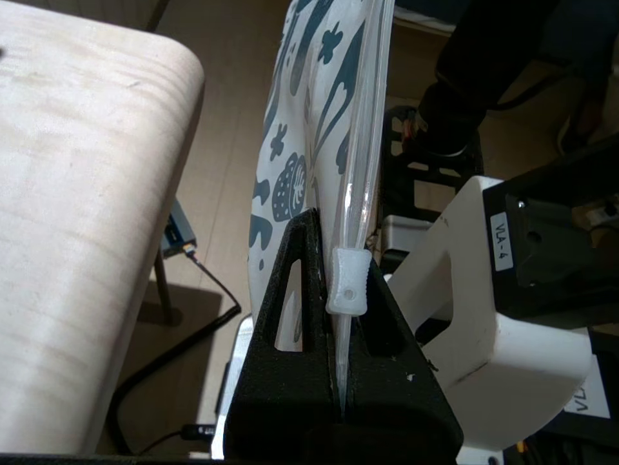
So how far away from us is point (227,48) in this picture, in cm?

Roughly 152.4 cm

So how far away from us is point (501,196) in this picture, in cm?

Roughly 27.8 cm

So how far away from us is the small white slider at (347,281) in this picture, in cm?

Roughly 9.2 cm

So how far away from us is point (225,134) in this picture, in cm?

Roughly 131.6 cm

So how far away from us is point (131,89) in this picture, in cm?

Roughly 33.1 cm

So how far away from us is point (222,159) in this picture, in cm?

Roughly 126.2 cm

